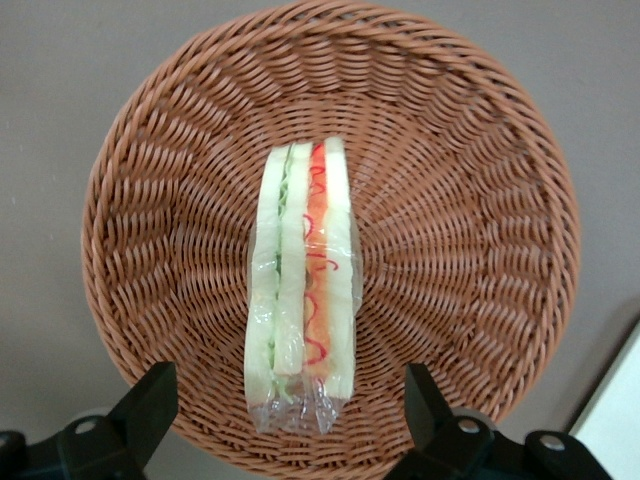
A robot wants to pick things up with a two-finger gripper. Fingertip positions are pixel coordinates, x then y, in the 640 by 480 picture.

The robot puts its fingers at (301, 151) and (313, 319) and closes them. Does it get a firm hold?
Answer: No

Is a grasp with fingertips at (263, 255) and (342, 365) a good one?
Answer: No

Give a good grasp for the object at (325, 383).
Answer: [[234, 275], [381, 278]]

